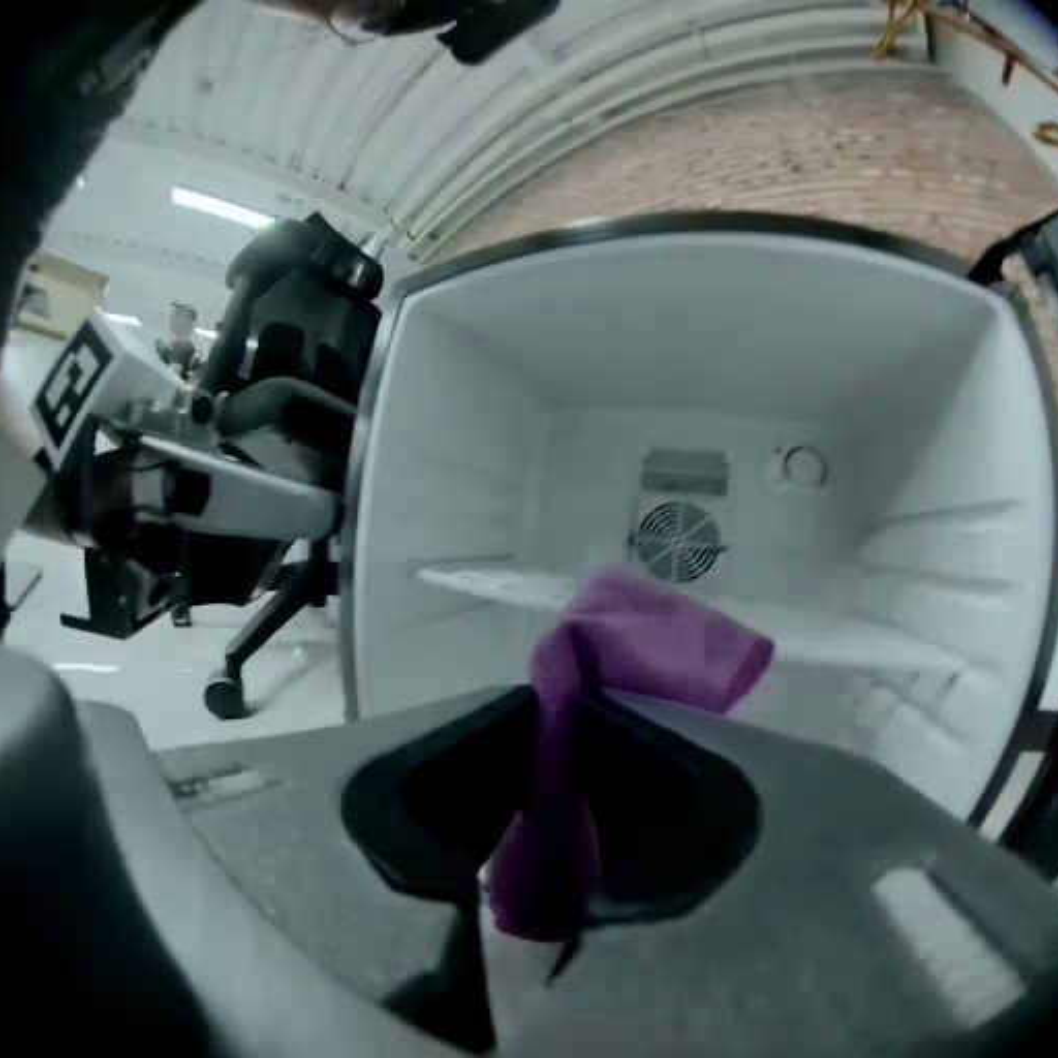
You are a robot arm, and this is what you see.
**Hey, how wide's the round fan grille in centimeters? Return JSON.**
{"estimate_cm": 8.4}

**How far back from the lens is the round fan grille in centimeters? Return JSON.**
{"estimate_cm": 29.8}

